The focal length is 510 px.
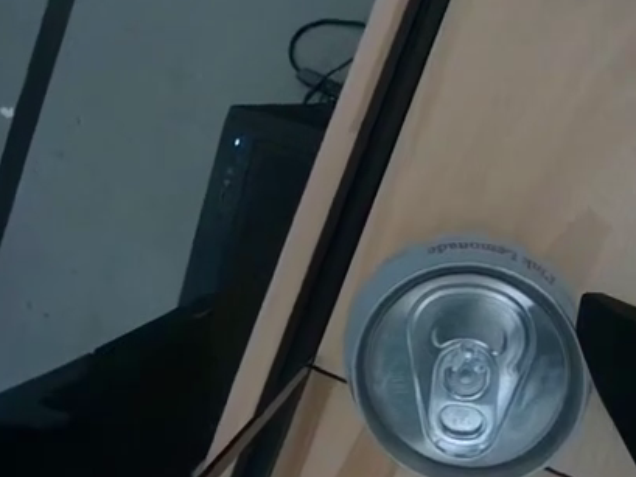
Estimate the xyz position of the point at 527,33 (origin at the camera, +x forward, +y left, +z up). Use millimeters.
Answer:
(213, -93, 91)

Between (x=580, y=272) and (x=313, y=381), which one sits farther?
(x=313, y=381)

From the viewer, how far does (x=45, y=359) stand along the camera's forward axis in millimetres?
1384

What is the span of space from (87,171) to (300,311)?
1190mm

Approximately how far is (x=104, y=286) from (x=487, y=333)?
1.34 meters

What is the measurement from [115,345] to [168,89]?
4.144ft

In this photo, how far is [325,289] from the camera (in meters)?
0.27

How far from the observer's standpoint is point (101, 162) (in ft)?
4.26

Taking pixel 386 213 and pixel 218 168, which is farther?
pixel 218 168

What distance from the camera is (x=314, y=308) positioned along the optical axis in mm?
274

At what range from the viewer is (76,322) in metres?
1.35

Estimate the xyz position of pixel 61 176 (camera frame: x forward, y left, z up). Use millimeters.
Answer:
(1330, 643, 158)

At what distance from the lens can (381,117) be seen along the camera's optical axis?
259 millimetres

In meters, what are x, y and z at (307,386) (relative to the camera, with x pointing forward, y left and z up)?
(0.299, 0.006, -0.087)

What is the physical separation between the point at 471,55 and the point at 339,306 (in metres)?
0.13

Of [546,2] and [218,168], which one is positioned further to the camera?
[218,168]

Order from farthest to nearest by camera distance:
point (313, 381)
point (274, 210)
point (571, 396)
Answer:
point (274, 210), point (313, 381), point (571, 396)

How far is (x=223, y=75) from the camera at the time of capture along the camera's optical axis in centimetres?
120.7

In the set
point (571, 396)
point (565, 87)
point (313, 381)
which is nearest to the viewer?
point (571, 396)

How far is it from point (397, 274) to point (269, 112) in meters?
0.60

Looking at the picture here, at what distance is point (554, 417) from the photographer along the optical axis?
117 millimetres

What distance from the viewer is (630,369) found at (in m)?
0.09

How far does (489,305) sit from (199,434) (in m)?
0.07
